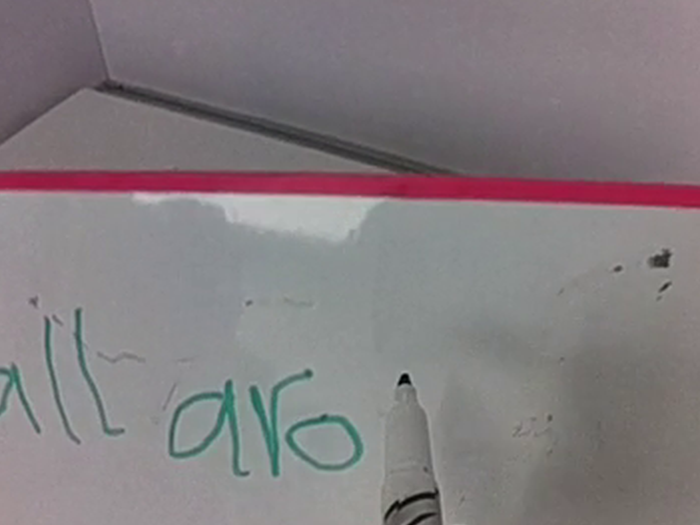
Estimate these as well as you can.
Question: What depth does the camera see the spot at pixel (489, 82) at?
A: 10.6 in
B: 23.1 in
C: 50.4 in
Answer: B: 23.1 in

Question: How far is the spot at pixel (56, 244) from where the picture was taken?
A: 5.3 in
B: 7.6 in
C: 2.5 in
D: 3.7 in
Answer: B: 7.6 in

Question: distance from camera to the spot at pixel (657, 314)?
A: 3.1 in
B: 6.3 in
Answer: B: 6.3 in

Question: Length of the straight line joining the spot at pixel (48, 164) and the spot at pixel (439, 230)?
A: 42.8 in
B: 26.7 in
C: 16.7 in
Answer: B: 26.7 in

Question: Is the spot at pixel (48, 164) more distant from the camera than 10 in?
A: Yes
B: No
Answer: A: Yes

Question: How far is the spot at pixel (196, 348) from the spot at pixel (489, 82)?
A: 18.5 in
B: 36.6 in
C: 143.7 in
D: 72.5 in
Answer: A: 18.5 in

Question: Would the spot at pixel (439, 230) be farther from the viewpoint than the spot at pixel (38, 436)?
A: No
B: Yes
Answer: A: No

